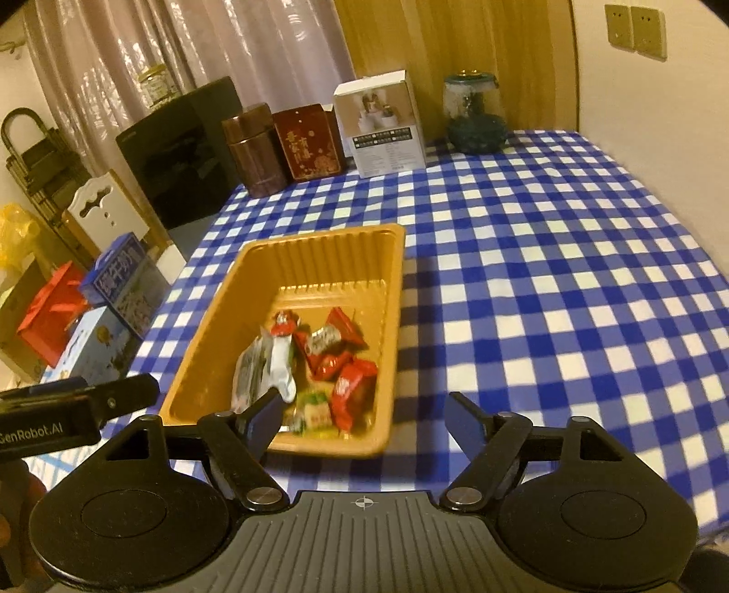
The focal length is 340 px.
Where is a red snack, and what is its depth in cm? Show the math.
Pixel: (355, 382)
Endpoints: (336, 426), (364, 360)
Size in the image = √((364 − 336)² + (426 − 360)²) = 72 px
Actual size ≈ 6.4 cm
Distance = focal length × actual size ÷ size in the image = 340 × 6.4 ÷ 72 = 30.2 cm
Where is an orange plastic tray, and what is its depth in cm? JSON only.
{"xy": [350, 268], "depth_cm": 42.6}
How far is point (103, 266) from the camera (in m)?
0.730
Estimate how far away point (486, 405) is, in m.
0.277
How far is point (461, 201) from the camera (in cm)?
50.1
